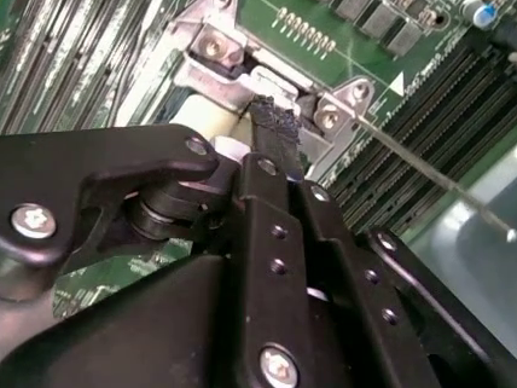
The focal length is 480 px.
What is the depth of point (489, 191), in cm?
18.0
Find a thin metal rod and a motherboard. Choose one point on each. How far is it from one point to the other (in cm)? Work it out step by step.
Thin metal rod: pixel (378, 134), depth: about 17.1 cm
Motherboard: pixel (437, 10), depth: about 14.9 cm
Offset across the image: about 3.9 cm
Depth offset = 17.1 - 14.9 = 2.2 cm
Total distance = sqrt(offset across the image^2 + depth offset^2) = sqrt(3.9^2 + 2.2^2) = 4.5 cm
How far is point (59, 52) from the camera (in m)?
0.15
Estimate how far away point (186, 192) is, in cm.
10.9
